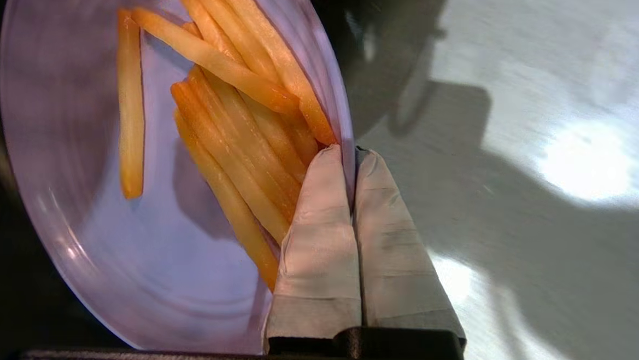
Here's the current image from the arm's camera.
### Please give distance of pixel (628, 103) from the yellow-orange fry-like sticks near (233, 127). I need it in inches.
I get 7.3 in.

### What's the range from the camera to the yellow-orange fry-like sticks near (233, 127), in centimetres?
Somewhere near 15.2 cm.

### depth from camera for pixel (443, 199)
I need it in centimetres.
Its depth is about 21.2 cm.

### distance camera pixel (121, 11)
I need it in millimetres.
Its depth is about 174 mm.

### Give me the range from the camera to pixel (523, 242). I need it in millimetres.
Looks like 199 mm.

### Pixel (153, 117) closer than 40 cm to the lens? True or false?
true

